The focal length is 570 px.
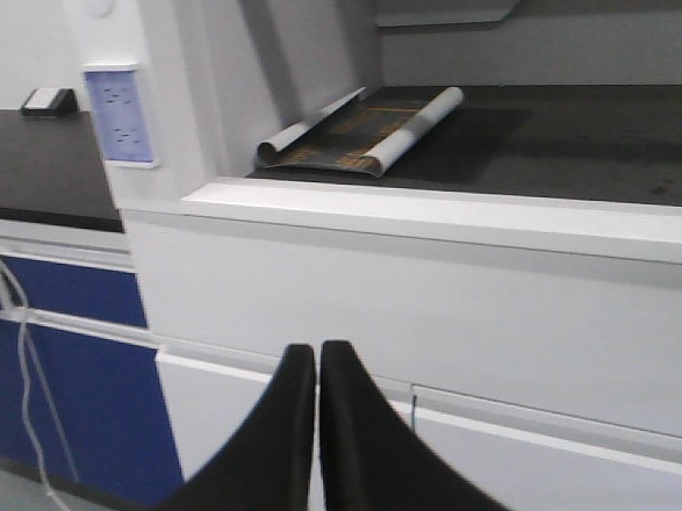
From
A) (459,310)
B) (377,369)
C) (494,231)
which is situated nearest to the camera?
(494,231)

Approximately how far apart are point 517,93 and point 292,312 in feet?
2.251

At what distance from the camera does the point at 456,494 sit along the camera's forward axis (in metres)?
0.068

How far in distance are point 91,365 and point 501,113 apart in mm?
841

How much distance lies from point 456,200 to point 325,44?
1.821 ft

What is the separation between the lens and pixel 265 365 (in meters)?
0.736

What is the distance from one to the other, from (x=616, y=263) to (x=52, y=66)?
139.7 centimetres

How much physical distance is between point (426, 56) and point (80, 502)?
1.262 m

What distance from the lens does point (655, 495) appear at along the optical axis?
60.2 centimetres

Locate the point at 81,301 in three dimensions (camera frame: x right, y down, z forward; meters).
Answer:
(-0.438, 0.078, 0.952)

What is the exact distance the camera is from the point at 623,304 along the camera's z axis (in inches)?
21.13

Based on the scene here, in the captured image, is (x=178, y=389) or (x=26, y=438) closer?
(x=178, y=389)

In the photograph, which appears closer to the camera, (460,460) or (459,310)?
(459,310)

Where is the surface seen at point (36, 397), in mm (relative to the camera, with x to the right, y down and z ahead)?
(-612, 286, 1138)

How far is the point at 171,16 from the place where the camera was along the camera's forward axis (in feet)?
1.916

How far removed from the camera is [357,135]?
0.862 metres

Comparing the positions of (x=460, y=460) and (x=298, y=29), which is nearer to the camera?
(x=460, y=460)

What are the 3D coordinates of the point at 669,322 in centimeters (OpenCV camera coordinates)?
(29.4, 6.0, 53.0)

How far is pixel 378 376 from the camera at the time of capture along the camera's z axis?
0.676 metres

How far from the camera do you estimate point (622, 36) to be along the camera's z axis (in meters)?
1.115

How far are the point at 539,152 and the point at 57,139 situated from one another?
0.990 metres

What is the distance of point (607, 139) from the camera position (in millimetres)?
787

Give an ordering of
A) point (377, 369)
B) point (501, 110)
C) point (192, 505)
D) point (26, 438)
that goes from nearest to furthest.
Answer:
point (192, 505), point (377, 369), point (501, 110), point (26, 438)
